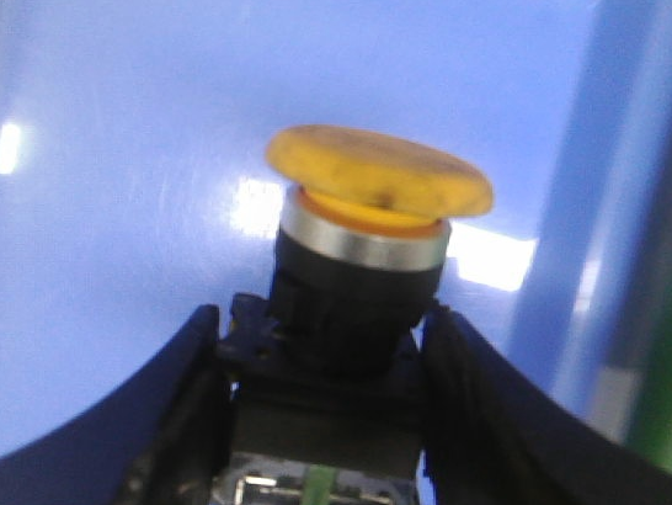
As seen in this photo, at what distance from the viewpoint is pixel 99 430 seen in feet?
0.253

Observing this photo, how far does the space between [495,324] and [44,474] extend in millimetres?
189

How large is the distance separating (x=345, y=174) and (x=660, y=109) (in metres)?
0.137

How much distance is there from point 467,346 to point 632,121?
5.10 inches

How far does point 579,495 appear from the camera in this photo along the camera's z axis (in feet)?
0.219

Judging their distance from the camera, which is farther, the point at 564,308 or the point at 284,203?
the point at 564,308

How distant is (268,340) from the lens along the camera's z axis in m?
0.116

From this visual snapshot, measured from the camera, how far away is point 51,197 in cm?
23.2

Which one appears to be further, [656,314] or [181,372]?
[656,314]

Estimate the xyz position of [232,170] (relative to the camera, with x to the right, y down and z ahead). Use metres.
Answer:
(-0.040, -0.032, 0.230)

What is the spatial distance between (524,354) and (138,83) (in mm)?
175

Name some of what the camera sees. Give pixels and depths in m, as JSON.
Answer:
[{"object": "blue bin", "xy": [182, 95], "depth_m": 0.227}, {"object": "button", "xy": [368, 255], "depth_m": 0.102}]

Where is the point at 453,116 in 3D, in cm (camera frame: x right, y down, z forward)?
(4.5, -5.2, 22.7)

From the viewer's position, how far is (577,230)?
20.6 cm

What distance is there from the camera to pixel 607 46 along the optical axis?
20.7 cm

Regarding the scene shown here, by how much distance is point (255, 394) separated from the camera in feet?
0.351

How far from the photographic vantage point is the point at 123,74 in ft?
0.743
